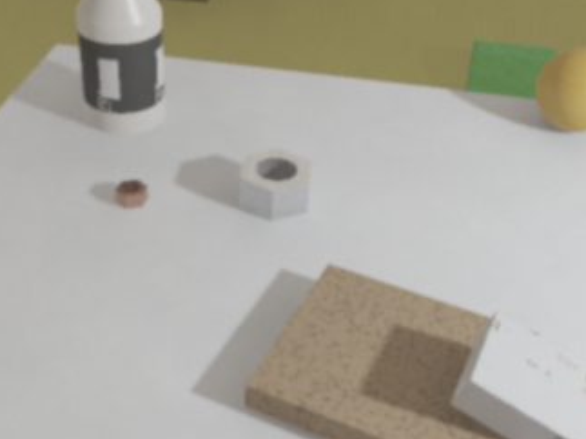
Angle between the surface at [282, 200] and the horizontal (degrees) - 89 deg
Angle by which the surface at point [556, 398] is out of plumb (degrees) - 73 deg
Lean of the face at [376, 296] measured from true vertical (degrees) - 90 deg
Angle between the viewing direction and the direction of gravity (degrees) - 53 deg
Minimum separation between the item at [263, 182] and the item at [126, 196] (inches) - 2.0 inches
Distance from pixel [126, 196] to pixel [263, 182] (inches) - 3.0 inches
